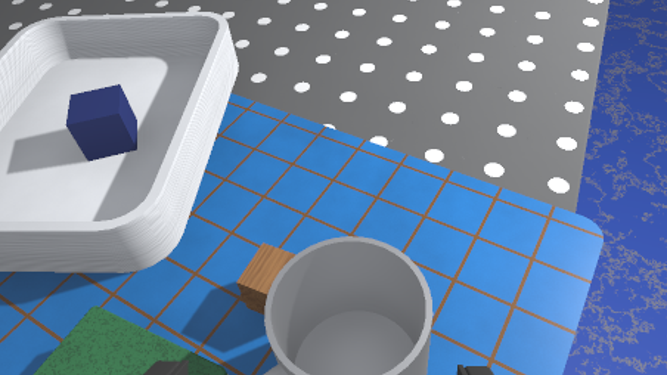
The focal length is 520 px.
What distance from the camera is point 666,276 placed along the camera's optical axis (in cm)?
111.5

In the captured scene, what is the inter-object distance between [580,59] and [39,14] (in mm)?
608

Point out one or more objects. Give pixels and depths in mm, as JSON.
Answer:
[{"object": "sponge", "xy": [109, 371], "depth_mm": 280}, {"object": "mug", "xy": [344, 337], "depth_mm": 307}, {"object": "block", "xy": [261, 275], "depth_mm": 309}, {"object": "cube", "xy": [102, 123], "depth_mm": 408}, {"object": "tray", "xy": [40, 164], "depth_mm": 433}]

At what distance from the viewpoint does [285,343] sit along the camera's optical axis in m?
0.275

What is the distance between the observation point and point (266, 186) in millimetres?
398

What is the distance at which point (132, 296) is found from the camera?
34.4cm

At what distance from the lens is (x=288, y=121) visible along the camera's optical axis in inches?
17.59

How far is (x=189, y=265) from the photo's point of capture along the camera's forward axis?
35.6 cm

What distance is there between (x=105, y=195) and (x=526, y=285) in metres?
0.311

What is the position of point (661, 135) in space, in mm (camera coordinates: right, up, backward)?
(903, 144, -1394)

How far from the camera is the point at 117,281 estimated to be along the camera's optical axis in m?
0.353

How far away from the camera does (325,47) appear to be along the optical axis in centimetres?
52.0

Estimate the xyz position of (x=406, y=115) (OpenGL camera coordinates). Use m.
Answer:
(0.063, 0.062, -0.440)
